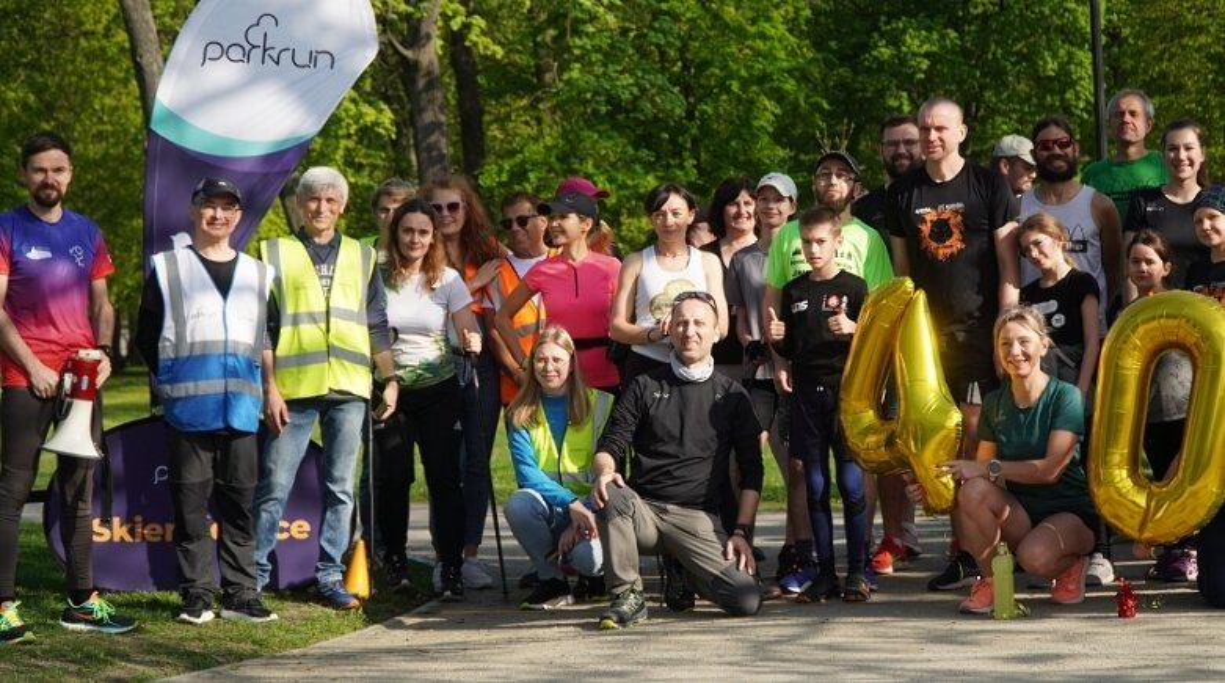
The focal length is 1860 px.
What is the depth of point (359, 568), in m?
9.109
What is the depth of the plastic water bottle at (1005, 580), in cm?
800.8
